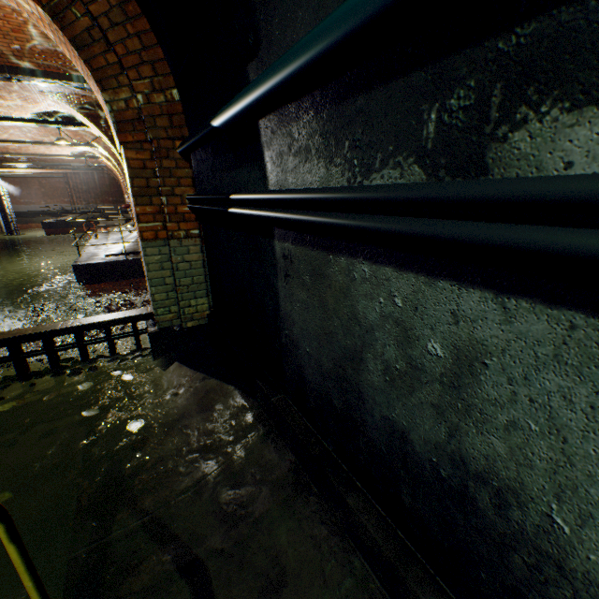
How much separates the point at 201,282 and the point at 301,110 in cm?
275

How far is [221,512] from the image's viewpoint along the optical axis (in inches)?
74.4

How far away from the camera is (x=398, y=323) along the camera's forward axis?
111 cm

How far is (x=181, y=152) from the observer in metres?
3.12

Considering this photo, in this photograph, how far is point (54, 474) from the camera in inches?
97.6

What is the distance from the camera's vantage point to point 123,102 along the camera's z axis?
2975 millimetres

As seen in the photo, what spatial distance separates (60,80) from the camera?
20.7 feet

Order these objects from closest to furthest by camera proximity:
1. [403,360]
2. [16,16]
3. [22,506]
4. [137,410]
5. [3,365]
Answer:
[403,360], [22,506], [137,410], [3,365], [16,16]

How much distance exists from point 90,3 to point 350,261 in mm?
3389

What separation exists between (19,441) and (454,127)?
4078 millimetres

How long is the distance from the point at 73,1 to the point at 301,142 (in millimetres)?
2975

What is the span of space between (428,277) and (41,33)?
7.95 m

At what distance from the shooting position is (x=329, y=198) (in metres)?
1.15

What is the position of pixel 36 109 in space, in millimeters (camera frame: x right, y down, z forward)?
(-8178, -5883, 9297)

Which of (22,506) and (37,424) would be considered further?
(37,424)

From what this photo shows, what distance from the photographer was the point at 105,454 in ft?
8.18

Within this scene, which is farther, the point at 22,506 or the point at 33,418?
the point at 33,418

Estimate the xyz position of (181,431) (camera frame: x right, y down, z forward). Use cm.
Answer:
(-103, 115, 260)

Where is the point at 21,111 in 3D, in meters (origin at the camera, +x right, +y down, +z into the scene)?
(-8.64, -5.83, 9.30)

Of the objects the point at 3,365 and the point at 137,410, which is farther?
the point at 3,365

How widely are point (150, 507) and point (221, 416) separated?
2.46 ft

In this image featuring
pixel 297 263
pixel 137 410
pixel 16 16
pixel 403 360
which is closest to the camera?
pixel 403 360

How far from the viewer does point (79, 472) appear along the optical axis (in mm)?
2492
